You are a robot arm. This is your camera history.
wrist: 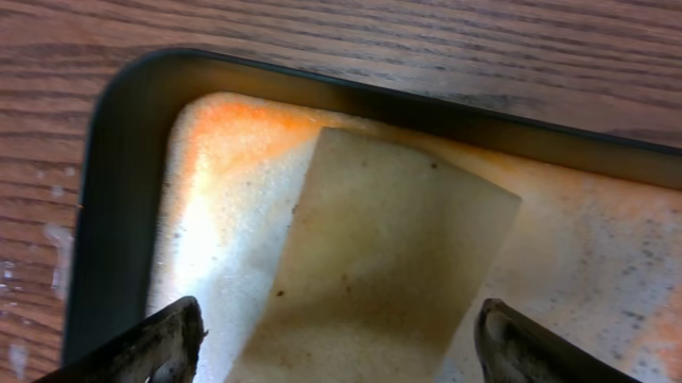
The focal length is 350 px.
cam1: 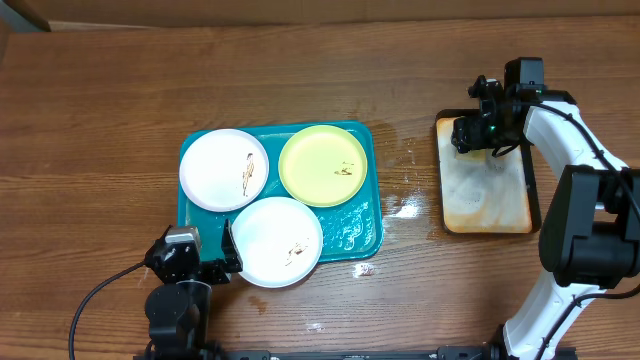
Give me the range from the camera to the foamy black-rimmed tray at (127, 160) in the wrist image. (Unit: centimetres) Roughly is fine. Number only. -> 10
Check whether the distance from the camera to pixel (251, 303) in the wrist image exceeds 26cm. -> no
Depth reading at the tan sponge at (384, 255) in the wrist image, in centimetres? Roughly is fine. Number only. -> 11
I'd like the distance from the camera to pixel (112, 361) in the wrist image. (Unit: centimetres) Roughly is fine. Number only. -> 6
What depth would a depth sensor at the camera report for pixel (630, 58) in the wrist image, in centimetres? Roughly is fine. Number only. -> 11
